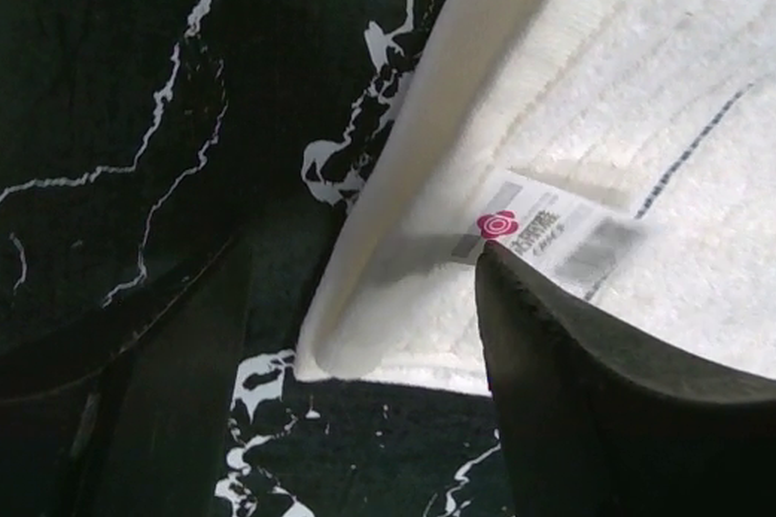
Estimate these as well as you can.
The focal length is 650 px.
<question>Does reaching the tag mean moving the hand left or right?</question>
<answer>right</answer>
<question>Is the gripper's aim off the white towel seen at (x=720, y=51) by no more than 40 mm?</question>
<answer>no</answer>
